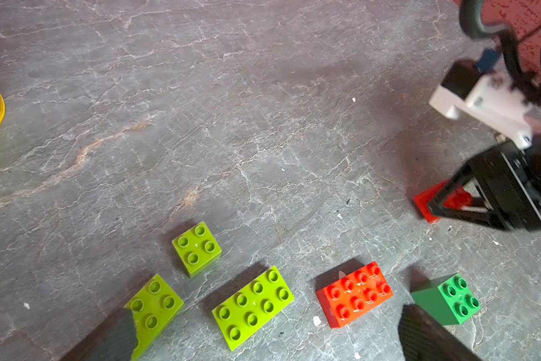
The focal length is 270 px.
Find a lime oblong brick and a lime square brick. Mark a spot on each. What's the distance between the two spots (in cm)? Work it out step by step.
Lime oblong brick: pixel (242, 315), depth ≈ 21.9 cm
Lime square brick: pixel (196, 245), depth ≈ 23.5 cm
Offset in the image plane ≈ 6.3 cm
Depth offset = 23.5 - 21.9 = 1.6 cm
Total distance = √(offset in the image plane² + depth offset²) = √(6.3² + 1.6²) = 6.5 cm
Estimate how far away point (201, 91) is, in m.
0.35
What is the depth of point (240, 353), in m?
0.22
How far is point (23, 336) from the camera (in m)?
0.20
